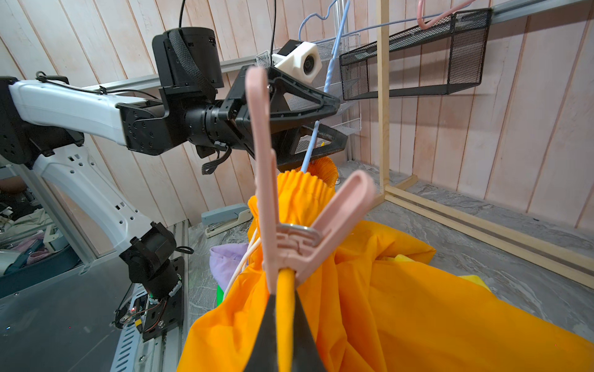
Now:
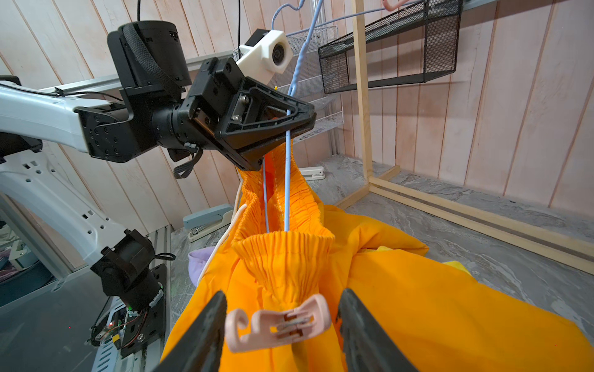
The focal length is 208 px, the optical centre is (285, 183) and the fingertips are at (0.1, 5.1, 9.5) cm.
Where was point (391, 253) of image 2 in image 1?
[410, 264]
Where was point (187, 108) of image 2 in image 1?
[226, 110]
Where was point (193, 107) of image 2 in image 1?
[231, 109]
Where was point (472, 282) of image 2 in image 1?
[491, 298]
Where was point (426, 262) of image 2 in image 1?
[444, 275]
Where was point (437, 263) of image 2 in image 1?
[454, 276]
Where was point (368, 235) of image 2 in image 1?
[385, 243]
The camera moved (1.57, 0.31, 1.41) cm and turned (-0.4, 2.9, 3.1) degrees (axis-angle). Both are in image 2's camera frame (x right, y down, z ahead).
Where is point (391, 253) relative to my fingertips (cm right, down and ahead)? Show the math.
Match in image 1: (410, 264)
Lens distortion: small
Corrected for the turn = (410, 264) rotated by (0.4, -2.9, -3.1) degrees = (400, 254)
Shift in x = 400 - 391 = 9 px, too small to triangulate
Depth ~ 21.9 cm
Right of the camera ~ 11.3 cm
Down from the camera ~ 6.9 cm
From the fingertips = (right, down, depth) - fingertips = (11.3, 6.9, 21.9) - (0.1, 5.1, 9.5) = (11.2, 1.8, 12.4) cm
Between the fingers? no
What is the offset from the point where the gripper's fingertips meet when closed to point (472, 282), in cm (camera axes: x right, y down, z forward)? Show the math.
Match in image 1: (491, 298)
Lens distortion: small
Corrected for the turn = (491, 298) rotated by (0.4, -2.9, -3.1) degrees = (476, 280)
Shift in x = 476 - 472 = 4 px, too small to triangulate
Depth ~ 18.6 cm
Right of the camera ~ 16.8 cm
Down from the camera ~ 8.3 cm
From the fingertips = (right, down, depth) - fingertips = (16.8, 8.3, 18.6) - (0.1, 5.1, 9.5) = (16.7, 3.2, 9.1) cm
Between the fingers? no
